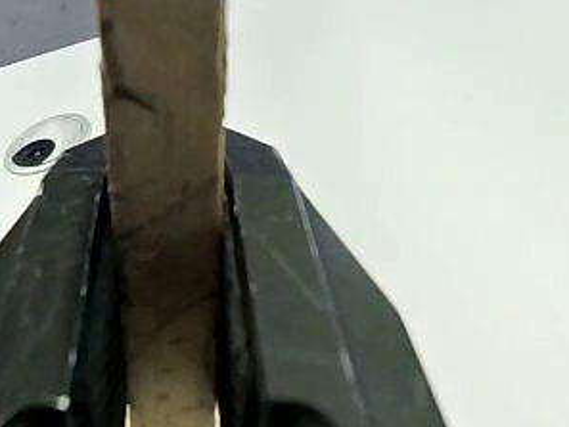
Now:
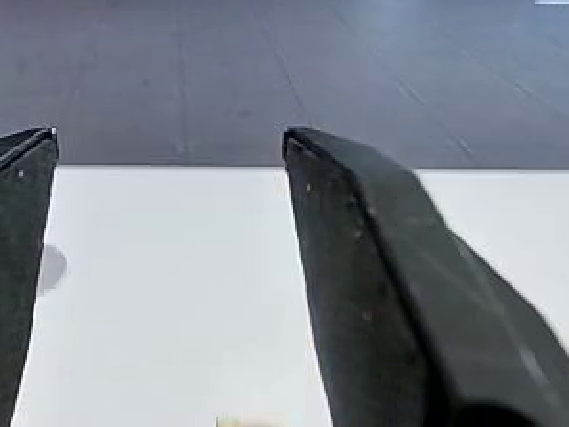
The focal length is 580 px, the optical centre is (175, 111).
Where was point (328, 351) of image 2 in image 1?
on the gripper
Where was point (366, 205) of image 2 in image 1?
on the gripper
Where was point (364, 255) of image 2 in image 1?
on the gripper
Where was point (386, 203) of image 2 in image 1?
on the gripper
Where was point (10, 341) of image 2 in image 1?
on the gripper
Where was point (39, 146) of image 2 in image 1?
on the gripper
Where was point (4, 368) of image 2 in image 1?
on the gripper
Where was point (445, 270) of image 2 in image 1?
on the gripper
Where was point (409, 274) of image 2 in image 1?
on the gripper
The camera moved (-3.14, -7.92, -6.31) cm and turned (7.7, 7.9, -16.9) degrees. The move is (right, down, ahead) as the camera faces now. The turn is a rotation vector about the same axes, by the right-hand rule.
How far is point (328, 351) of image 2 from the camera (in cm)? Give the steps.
Match in image 1: it moves with the camera, so can't triangulate
Depth: about 7.8 cm
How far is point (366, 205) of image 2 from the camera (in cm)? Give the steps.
Match in image 1: it moves with the camera, so can't triangulate
Depth: about 6.8 cm
